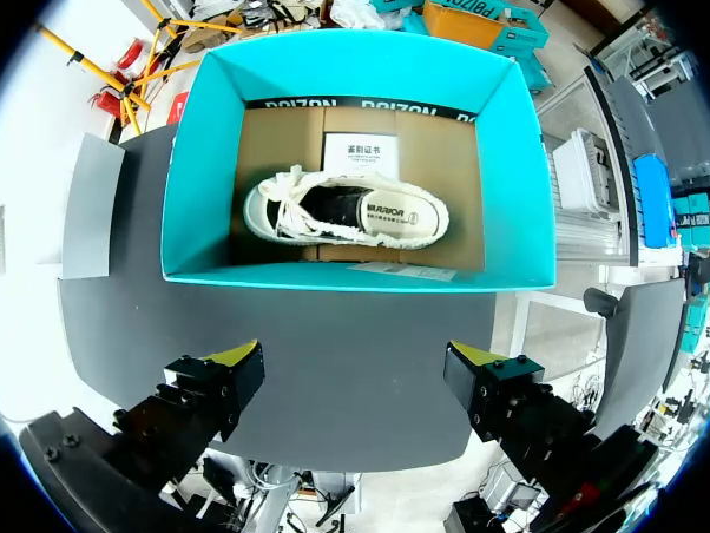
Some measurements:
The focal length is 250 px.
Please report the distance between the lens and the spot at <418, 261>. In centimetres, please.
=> Around 34.6 cm.
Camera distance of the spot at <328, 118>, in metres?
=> Somewhere near 0.336 m.
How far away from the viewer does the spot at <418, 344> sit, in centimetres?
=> The depth is 35.4 cm.
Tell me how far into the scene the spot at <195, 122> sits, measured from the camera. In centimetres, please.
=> Around 20.8 cm.
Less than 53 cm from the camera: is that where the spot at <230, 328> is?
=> yes
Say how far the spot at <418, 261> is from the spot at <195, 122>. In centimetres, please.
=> Estimated: 34.6 cm.
